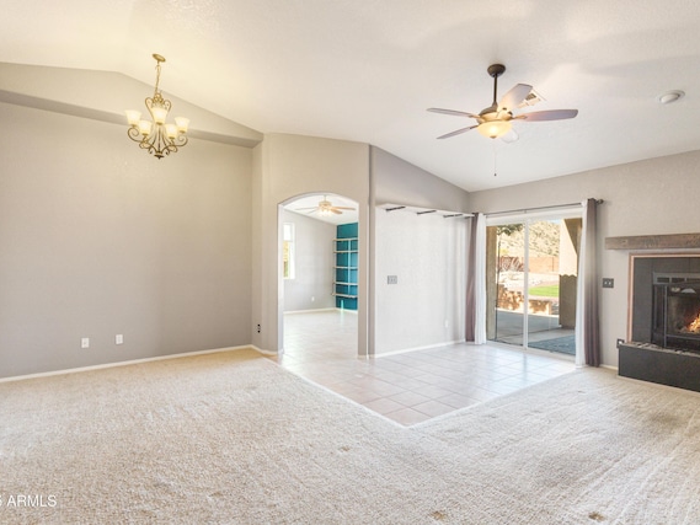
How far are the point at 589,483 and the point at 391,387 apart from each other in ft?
7.42

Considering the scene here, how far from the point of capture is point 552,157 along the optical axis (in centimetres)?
527

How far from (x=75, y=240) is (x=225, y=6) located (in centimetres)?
365

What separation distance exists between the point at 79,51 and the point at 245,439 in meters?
4.70

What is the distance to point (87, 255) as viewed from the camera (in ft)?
16.9

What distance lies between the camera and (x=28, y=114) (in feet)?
15.7

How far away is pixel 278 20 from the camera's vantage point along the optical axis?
133 inches

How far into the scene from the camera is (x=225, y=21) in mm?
3556

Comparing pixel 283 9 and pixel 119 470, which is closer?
pixel 119 470

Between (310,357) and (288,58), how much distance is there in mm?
4153

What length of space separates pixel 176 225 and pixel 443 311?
186 inches

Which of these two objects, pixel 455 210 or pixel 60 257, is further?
pixel 455 210

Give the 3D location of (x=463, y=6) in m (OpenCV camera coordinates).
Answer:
(0.88, -1.99, 2.85)

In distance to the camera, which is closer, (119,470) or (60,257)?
(119,470)

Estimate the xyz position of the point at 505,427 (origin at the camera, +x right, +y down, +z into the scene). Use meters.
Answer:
(1.41, 1.49, 3.31)

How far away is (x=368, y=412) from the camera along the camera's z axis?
368 centimetres

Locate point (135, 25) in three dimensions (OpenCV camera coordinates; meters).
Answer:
(-2.24, -2.49, 3.96)

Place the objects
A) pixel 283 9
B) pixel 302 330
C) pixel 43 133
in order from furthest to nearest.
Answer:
pixel 302 330, pixel 43 133, pixel 283 9

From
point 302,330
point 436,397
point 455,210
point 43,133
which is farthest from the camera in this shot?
point 302,330

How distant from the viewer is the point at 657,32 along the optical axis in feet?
9.16

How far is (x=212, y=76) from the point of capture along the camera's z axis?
15.2 ft

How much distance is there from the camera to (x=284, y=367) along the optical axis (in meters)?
5.30

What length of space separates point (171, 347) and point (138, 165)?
2.75m
